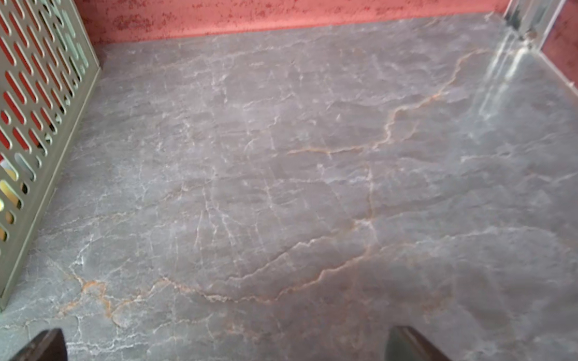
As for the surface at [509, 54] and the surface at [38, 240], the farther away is the surface at [509, 54].
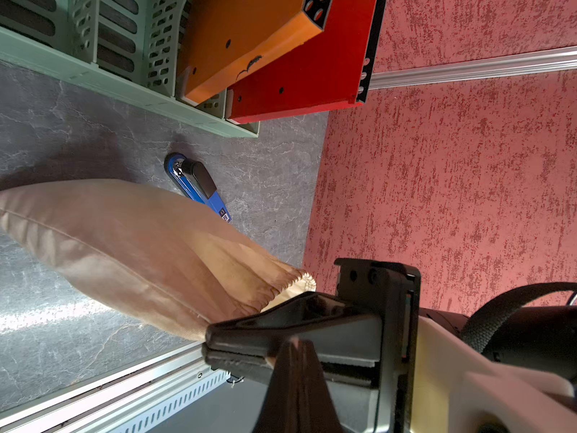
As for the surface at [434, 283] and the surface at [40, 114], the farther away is the surface at [434, 283].
